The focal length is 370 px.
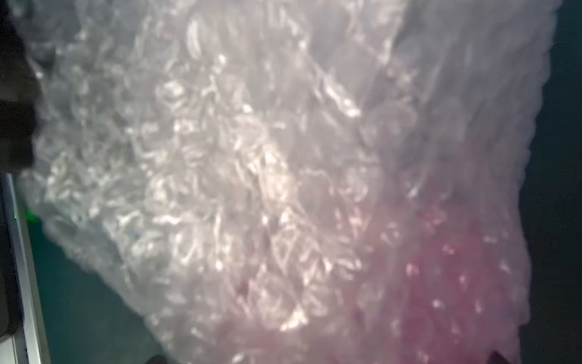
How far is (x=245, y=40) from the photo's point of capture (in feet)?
0.234

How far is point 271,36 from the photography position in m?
0.069

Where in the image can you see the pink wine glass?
(459, 274)

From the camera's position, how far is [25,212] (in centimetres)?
33.3

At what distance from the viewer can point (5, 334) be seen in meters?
0.294

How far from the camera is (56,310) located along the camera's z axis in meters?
0.299

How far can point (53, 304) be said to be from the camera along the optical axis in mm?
301

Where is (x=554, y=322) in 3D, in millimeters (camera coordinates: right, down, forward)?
(173, 86, 230)

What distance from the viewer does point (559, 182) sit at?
25.7 cm

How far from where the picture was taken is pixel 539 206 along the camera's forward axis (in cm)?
25.4
